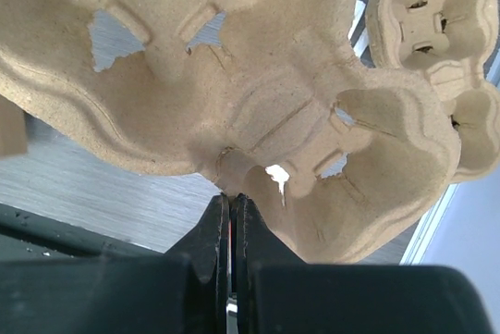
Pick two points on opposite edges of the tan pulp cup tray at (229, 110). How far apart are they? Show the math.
True span ≈ 15.3 cm
Opposite edges: (12, 100), (438, 100)
Apparent span = 438 − 12 = 426 px
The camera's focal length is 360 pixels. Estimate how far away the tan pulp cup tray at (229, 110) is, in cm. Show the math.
Distance from the camera = focal length × true span / apparent span = 360 × 15.3 / 426 = 12.9 cm
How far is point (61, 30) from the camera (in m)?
0.12
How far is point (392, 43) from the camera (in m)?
0.34
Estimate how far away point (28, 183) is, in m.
0.45
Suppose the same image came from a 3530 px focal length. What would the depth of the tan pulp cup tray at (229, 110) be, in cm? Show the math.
Distance from the camera = focal length × true span / apparent span = 3530 × 15.3 / 426 = 126.8 cm
